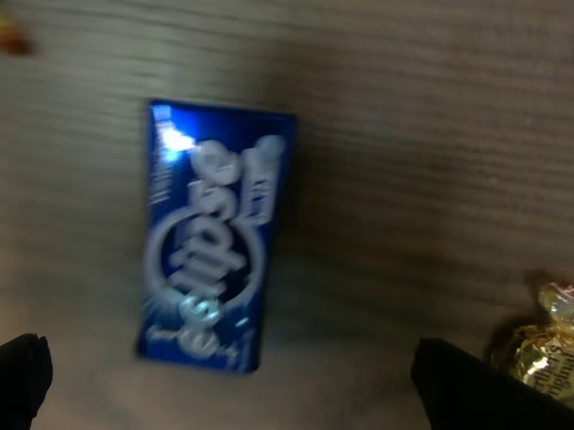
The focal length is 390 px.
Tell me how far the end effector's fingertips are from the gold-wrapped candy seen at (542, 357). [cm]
Roughly 10.0 centimetres.
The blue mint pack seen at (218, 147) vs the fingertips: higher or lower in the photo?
In the photo, the blue mint pack seen at (218, 147) appears higher than the fingertips.
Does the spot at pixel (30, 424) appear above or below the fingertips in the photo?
The spot at pixel (30, 424) appears below the fingertips in the photo.
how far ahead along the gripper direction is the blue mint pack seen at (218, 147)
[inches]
Still 0.9 inches.
